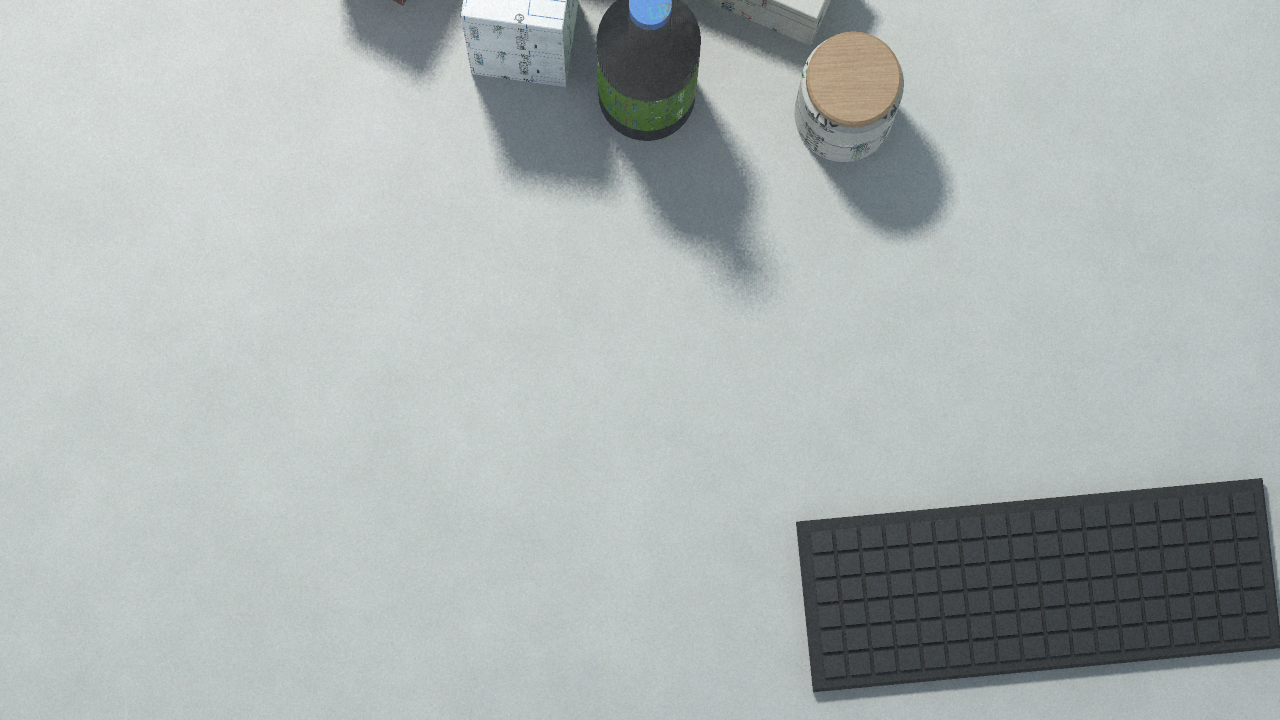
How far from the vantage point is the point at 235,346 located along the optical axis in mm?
2897

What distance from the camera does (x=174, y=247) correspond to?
2.907 m

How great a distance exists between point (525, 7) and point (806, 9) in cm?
23.5

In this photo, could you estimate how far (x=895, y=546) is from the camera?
286.5cm

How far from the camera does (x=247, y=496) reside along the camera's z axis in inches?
113.44

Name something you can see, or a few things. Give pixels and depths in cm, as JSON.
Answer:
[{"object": "bottle", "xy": [647, 66], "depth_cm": 271.1}, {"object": "keyboard", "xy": [1038, 585], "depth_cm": 286.2}]

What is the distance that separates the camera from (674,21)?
2.697m

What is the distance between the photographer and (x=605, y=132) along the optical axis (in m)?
2.922

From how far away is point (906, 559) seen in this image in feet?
9.386

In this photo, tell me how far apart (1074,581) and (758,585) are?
240 millimetres

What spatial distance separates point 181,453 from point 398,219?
246 mm

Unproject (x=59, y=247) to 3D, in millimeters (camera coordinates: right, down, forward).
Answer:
(-448, -87, 2907)

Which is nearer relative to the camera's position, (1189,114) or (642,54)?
(642,54)

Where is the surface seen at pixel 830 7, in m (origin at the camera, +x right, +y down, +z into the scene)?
(0.149, -0.275, 2.937)

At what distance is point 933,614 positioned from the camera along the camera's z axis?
2855 millimetres

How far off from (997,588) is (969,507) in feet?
0.214

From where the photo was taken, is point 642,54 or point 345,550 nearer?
point 642,54

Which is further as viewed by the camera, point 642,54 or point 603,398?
point 603,398
